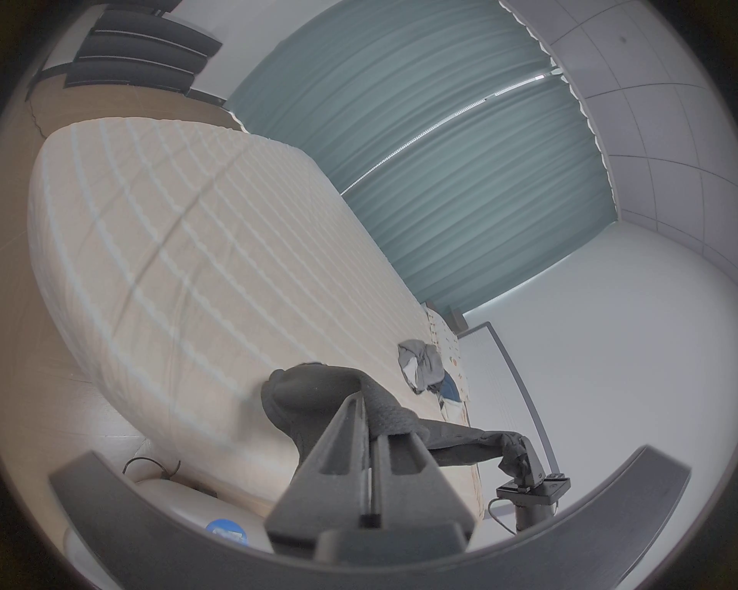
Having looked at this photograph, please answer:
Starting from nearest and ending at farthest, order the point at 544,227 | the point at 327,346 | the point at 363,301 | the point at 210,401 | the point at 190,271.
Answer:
the point at 210,401, the point at 190,271, the point at 327,346, the point at 363,301, the point at 544,227

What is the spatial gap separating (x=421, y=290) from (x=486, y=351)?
84.1 cm

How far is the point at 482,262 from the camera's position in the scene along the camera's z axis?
1727 mm

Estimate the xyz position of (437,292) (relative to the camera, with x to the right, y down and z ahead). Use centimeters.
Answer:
(70.1, -2.8, 195.5)

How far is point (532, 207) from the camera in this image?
139.2cm

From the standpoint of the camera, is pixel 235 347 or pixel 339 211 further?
pixel 339 211

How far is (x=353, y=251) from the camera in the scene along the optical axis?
0.959 meters

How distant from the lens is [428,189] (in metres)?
1.499

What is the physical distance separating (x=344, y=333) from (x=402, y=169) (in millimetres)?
1482

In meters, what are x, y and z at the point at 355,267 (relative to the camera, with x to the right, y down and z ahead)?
(-0.054, -0.121, 0.877)

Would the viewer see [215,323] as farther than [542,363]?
No

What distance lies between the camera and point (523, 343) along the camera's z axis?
4.172 ft

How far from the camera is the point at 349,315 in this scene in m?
0.630

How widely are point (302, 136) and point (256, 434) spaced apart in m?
1.995

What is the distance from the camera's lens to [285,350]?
366mm

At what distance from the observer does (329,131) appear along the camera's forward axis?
1.358m

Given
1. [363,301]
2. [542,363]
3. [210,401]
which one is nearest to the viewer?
[210,401]

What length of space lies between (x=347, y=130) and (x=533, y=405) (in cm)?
237.6

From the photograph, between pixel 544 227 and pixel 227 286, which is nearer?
pixel 227 286

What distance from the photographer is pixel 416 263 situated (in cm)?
183.2

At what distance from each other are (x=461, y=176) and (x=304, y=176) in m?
1.252

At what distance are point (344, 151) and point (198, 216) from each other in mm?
1530

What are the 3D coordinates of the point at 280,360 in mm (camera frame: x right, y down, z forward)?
(-163, 123, 344)
